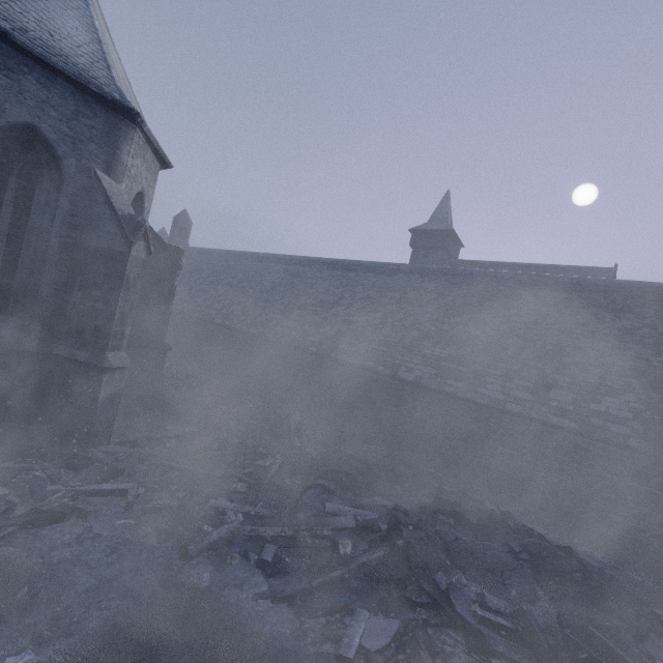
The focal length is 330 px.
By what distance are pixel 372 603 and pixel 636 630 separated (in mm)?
4446

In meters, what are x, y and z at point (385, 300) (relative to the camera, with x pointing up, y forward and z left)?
(1.63, 17.73, -2.91)

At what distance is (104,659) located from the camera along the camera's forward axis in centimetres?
320

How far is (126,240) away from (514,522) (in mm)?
10524

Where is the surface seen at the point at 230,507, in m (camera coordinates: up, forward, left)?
(-3.46, 6.54, 1.99)

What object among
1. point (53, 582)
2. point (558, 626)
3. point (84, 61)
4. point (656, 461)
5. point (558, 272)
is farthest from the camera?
point (558, 272)

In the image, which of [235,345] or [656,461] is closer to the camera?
[656,461]

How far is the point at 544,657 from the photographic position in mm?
4469

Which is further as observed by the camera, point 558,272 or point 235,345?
point 558,272

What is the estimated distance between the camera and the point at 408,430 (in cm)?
1259

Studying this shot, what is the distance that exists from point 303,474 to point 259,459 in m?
1.27

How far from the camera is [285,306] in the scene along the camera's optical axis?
19.8m

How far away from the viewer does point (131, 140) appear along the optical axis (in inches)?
289

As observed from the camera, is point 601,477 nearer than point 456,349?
Yes

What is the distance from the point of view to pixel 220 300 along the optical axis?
22.3 m

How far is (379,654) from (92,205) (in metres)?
9.22

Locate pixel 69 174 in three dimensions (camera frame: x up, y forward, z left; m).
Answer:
(3.11, 6.58, 5.19)

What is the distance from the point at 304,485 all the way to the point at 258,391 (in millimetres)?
10245

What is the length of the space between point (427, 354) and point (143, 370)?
1022 cm

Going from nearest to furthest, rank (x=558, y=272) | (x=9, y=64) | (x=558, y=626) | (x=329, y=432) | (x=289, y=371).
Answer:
1. (x=558, y=626)
2. (x=9, y=64)
3. (x=329, y=432)
4. (x=289, y=371)
5. (x=558, y=272)

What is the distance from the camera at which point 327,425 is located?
13422 millimetres

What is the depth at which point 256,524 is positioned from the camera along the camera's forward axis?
621cm

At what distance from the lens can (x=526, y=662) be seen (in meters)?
4.42
